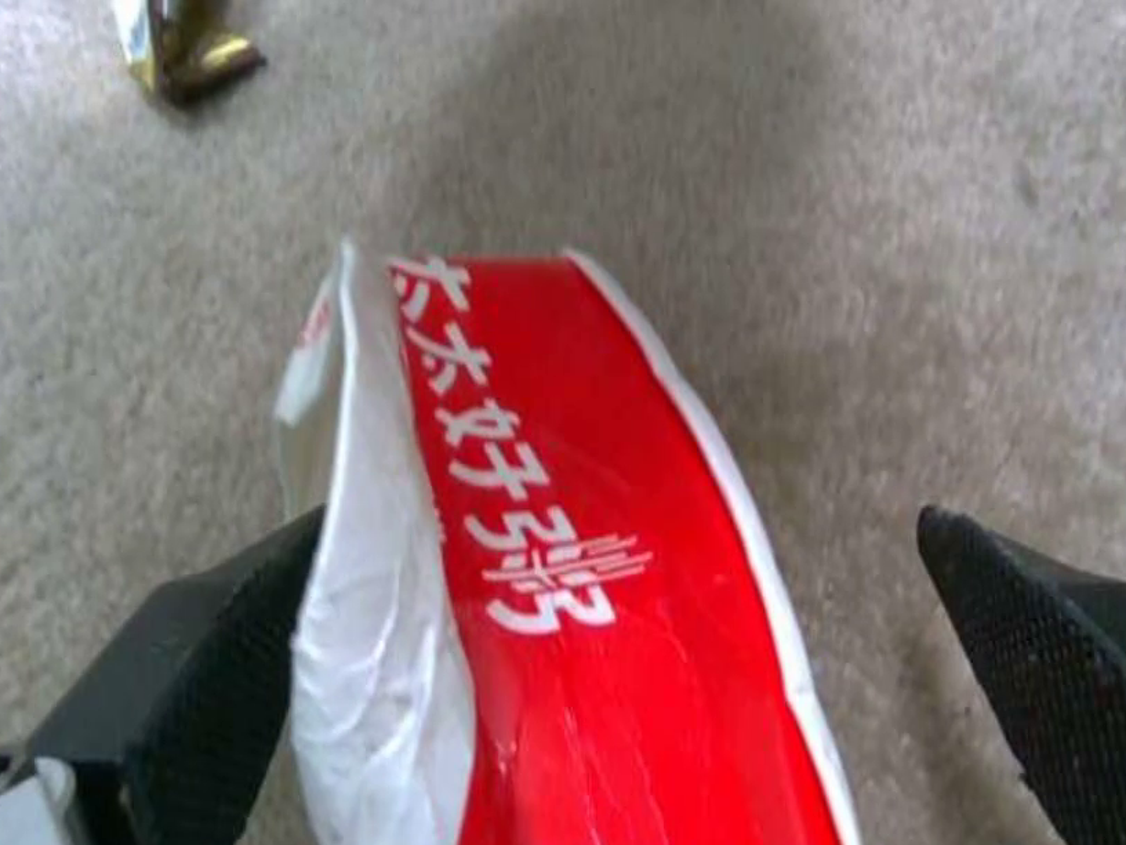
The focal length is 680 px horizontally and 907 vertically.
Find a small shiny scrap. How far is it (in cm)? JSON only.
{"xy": [186, 49], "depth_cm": 25.9}
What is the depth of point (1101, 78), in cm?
19.2
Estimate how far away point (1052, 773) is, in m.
0.091
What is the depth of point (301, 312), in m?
0.198
